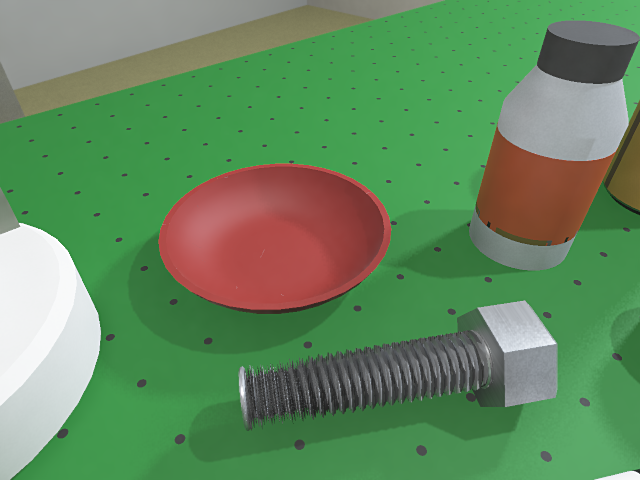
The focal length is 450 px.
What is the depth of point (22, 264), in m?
0.160
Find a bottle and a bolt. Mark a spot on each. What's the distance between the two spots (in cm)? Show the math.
Bottle: at (553, 145), depth ~ 16.9 cm
Bolt: at (418, 369), depth ~ 14.1 cm
Difference across the image ~ 9.4 cm
Depth difference = 16.9 - 14.1 = 2.8 cm
Distance = sqrt(difference across the image**2 + depth difference**2) = sqrt(9.4**2 + 2.8**2) = 9.8 cm
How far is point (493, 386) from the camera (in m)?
0.145
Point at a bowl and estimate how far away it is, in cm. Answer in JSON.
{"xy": [275, 238], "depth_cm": 21.9}
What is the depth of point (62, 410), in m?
0.146
